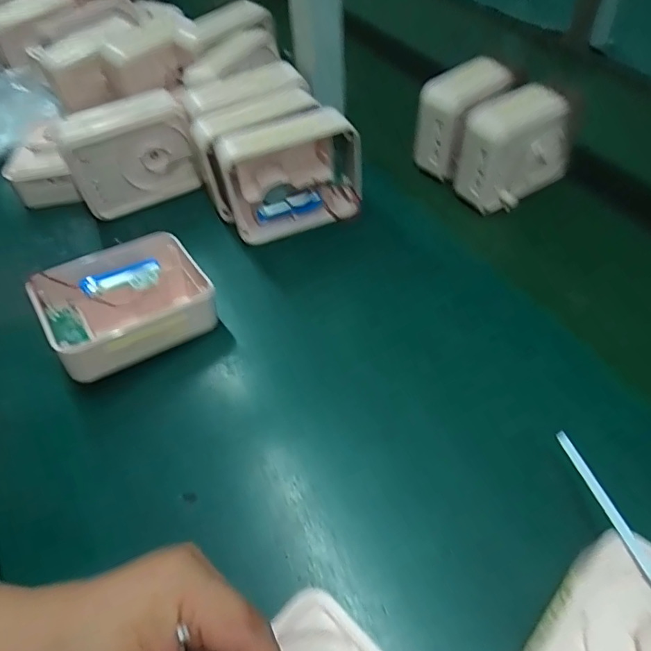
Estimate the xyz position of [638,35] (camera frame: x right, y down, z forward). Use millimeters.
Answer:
(434, -402, 692)

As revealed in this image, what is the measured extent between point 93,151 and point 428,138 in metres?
0.339

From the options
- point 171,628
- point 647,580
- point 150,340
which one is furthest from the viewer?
point 150,340

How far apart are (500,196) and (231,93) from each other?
0.287m

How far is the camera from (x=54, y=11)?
68.4 centimetres

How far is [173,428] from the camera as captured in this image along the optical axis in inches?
16.86

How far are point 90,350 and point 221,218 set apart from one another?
0.208 m

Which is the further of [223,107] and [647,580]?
[223,107]

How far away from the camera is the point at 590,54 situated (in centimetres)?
70.9

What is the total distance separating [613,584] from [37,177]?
0.616 m

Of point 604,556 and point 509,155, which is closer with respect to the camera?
point 604,556

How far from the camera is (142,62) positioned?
58.6cm

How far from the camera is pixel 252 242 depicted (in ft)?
1.630

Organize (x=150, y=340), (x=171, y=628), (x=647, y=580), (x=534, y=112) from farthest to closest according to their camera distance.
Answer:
(x=534, y=112) > (x=150, y=340) > (x=647, y=580) > (x=171, y=628)

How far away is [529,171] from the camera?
19.86 inches

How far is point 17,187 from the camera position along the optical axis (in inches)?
21.35

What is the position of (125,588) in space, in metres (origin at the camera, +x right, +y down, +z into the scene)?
(-0.084, 0.111, 0.211)

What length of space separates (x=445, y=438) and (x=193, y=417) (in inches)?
8.57

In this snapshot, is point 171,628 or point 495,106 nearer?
point 171,628

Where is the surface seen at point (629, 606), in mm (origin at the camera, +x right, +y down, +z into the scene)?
(154, 142, 253)

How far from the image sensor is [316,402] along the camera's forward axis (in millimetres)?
462

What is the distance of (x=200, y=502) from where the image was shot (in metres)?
0.435

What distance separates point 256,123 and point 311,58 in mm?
133
